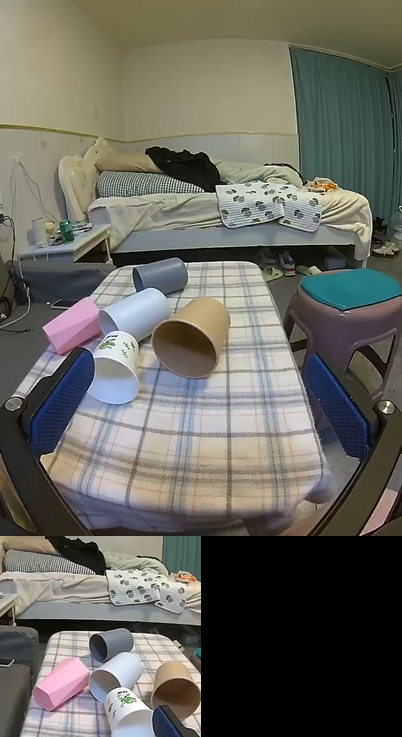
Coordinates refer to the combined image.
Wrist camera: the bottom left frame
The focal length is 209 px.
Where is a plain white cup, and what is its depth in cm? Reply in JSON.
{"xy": [115, 676], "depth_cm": 33.7}
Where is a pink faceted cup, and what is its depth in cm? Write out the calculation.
Location: (60, 684)
Opposite edges: (39, 704), (84, 664)
Size in pixels = sqrt((84 - 39)^2 + (704 - 664)^2) = 60 px
Actual size ≈ 10.8 cm
Depth = focal length * actual size / size in pixels = 209 * 10.8 / 60 = 37.6 cm
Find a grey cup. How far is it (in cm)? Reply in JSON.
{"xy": [111, 644], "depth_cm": 48.3}
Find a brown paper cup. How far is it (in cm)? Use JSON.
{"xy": [176, 688], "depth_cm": 37.5}
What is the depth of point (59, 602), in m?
1.549
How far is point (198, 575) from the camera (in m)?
2.848
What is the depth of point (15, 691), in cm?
71.4
